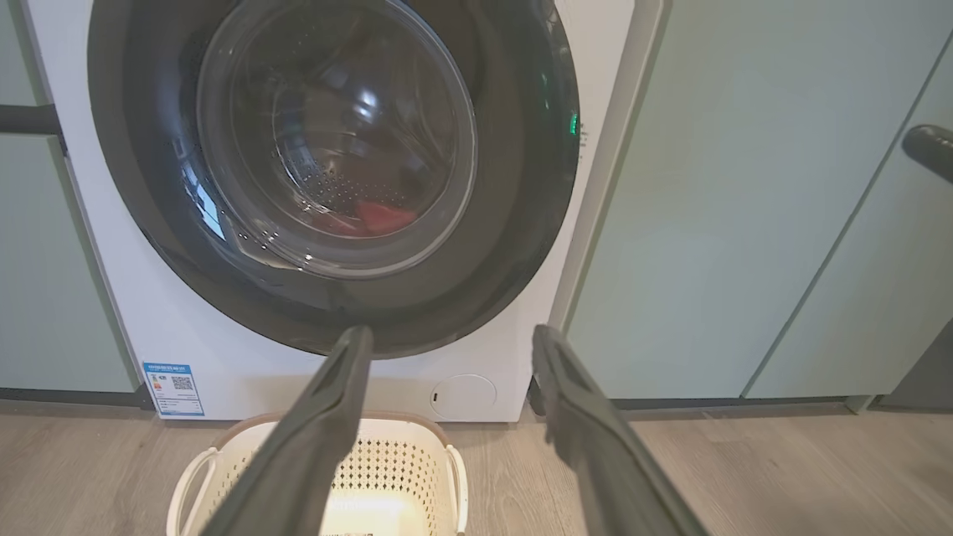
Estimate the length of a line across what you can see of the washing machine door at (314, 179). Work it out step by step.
Physical span ≈ 48.4 cm
Edges: (114, 179), (573, 179)
Apparent span = 573 − 114 = 459 px
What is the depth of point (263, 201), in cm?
50.2
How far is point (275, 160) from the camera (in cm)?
47.9
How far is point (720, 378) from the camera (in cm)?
76.6
